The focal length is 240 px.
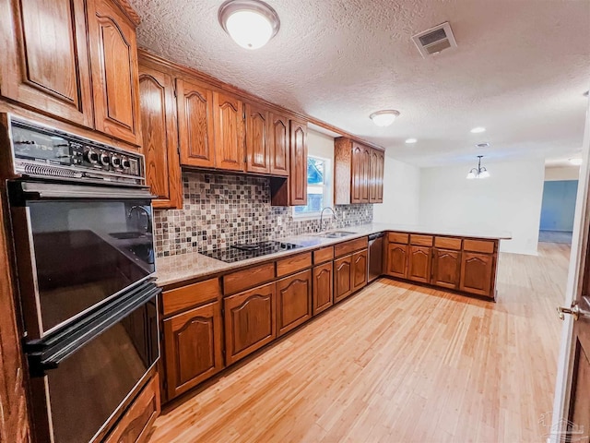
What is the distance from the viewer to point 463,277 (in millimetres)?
3377

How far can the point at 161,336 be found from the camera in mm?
1497

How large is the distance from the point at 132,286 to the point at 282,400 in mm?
1258

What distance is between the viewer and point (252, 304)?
1.98 meters

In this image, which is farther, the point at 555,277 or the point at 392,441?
the point at 555,277

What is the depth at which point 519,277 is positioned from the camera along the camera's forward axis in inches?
167

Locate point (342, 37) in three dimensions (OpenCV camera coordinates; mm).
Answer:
(283, -1098, 1438)

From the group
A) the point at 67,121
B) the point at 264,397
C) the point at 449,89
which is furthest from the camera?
the point at 449,89

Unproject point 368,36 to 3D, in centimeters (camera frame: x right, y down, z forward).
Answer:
(43, -109, 143)

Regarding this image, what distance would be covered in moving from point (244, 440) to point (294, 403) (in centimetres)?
38

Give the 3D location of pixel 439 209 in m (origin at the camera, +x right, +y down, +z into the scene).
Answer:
(4.36, -0.38, 7.28)

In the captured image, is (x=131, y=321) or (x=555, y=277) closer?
(x=131, y=321)

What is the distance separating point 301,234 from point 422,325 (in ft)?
5.76

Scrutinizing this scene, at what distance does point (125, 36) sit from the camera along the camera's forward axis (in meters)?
1.25

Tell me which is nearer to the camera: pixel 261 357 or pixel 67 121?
pixel 67 121

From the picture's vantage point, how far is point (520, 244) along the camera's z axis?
5965 millimetres

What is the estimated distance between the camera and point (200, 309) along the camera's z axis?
5.42 ft

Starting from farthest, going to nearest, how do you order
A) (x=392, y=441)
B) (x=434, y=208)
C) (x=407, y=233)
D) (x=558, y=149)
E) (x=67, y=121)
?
(x=434, y=208), (x=558, y=149), (x=407, y=233), (x=392, y=441), (x=67, y=121)

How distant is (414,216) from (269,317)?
262 inches

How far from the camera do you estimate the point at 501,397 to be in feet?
5.50

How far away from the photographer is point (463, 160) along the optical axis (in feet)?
19.4

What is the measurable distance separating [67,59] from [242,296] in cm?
162

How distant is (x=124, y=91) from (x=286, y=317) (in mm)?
2084
